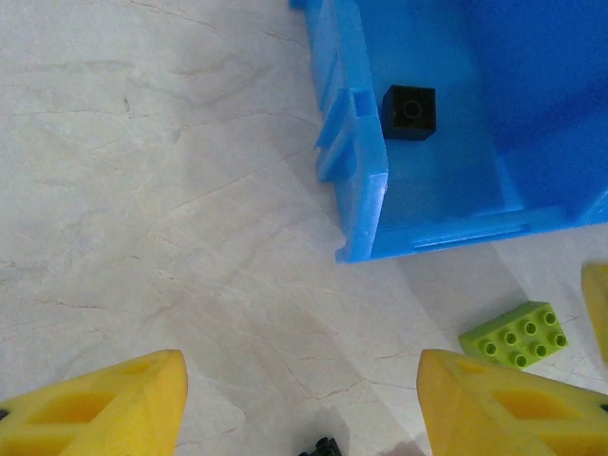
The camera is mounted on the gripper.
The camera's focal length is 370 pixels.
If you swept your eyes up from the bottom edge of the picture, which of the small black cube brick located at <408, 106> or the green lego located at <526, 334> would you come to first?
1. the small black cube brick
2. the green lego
2
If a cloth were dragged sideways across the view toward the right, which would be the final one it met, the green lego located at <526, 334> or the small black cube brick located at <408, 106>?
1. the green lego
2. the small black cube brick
1
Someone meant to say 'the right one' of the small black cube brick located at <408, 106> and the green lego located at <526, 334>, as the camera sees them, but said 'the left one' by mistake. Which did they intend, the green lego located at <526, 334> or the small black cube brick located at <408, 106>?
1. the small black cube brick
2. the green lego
2
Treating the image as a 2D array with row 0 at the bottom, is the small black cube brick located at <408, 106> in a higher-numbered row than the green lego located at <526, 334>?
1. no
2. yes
2
